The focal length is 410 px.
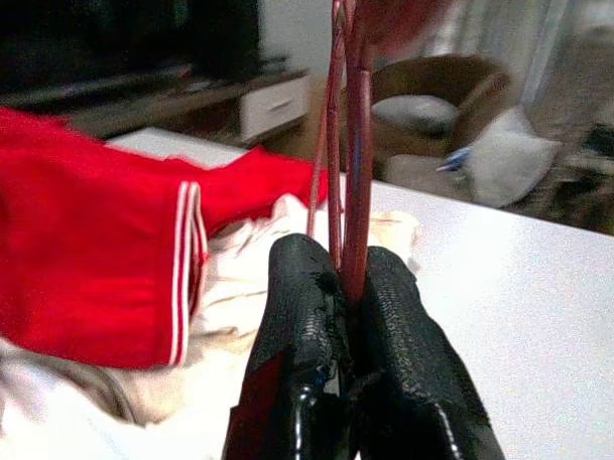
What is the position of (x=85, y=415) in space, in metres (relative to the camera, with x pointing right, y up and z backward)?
(-0.099, -0.083, -0.184)

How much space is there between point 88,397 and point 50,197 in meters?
0.10

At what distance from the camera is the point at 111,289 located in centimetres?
22.3

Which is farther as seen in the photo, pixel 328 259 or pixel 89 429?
pixel 89 429

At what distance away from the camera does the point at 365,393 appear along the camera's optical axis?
6.2 cm

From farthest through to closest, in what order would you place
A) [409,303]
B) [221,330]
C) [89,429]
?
1. [221,330]
2. [89,429]
3. [409,303]

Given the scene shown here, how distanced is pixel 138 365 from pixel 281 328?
185mm

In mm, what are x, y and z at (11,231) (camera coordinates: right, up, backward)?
(-152, 0, -211)

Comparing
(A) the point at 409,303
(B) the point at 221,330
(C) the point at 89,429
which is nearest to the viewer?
(A) the point at 409,303

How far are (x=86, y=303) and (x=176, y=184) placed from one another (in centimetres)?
7.9

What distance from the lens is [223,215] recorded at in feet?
1.09

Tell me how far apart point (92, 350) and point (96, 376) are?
0.01 meters

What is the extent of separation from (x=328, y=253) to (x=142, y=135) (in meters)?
0.75

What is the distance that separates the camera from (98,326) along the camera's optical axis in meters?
0.21

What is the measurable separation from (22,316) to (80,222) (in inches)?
2.12

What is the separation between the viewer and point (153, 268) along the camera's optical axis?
22.9cm

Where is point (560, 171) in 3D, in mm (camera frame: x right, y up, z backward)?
(624, 144, -1004)

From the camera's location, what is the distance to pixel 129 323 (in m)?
0.22

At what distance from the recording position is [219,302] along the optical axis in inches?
11.06

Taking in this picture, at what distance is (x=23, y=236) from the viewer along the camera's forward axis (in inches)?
8.36

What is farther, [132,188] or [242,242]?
[242,242]

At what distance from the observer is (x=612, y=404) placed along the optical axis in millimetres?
265
